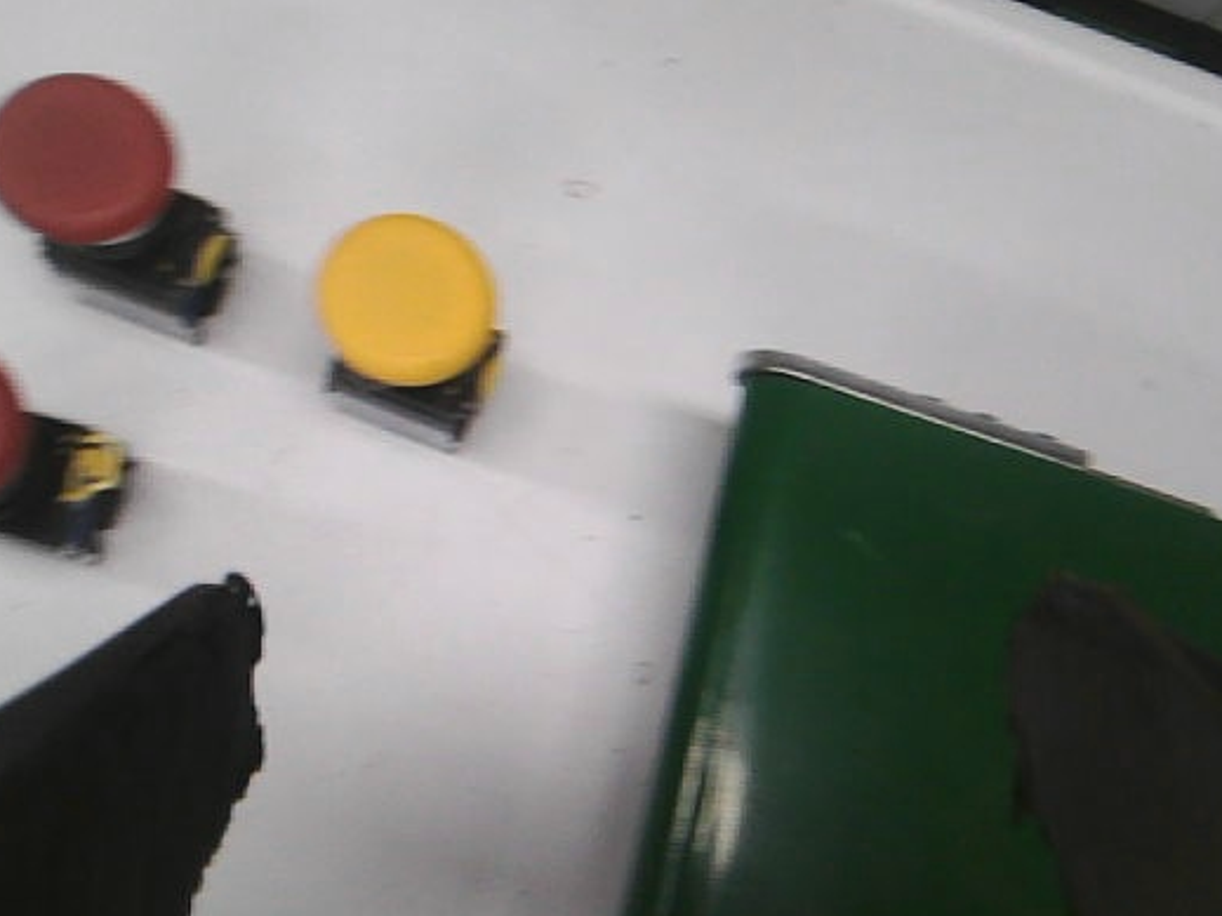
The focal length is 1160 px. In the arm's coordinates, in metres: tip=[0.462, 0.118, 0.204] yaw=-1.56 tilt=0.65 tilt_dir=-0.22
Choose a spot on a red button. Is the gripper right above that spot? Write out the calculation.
Red button: at (76, 147)
Where the gripper would land: (486, 724)
Error right in the picture ≈ -0.098 m
Error up in the picture ≈ 0.113 m
Picture right, in the arm's axes = (cos(yaw), sin(yaw)) = (cos(-1.56), sin(-1.56)) = (0.011, -1.000)
Picture up, in the arm's axes = (-sin(yaw), cos(yaw)) = (1.000, 0.011)
Move = error right · picture right + error up · picture up = -0.098 · (0.011, -1.000) + 0.113 · (1.000, 0.011) = (0.112, 0.099) m
Target = tip + move = (0.462, 0.118) + (0.112, 0.099) = (0.574, 0.217) m
Length of the move = √(0.112² + 0.099²) = 0.149 m
Lined up (within 0.02 m)? 0.149 ≥ 0.02, so no
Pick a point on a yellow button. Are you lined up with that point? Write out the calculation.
Yellow button: at (406, 288)
Where the gripper would land: (486, 724)
Error right in the picture ≈ -0.029 m
Error up in the picture ≈ 0.088 m
Picture right, in the arm's axes = (cos(yaw), sin(yaw)) = (cos(-1.56), sin(-1.56)) = (0.011, -1.000)
Picture up, in the arm's axes = (-sin(yaw), cos(yaw)) = (1.000, 0.011)
Move = error right · picture right + error up · picture up = -0.029 · (0.011, -1.000) + 0.088 · (1.000, 0.011) = (0.088, 0.030) m
Target = tip + move = (0.462, 0.118) + (0.088, 0.030) = (0.550, 0.148) m
Length of the move = √(0.088² + 0.030²) = 0.093 m
Lined up (within 0.02 m)? 0.093 ≥ 0.02, so no
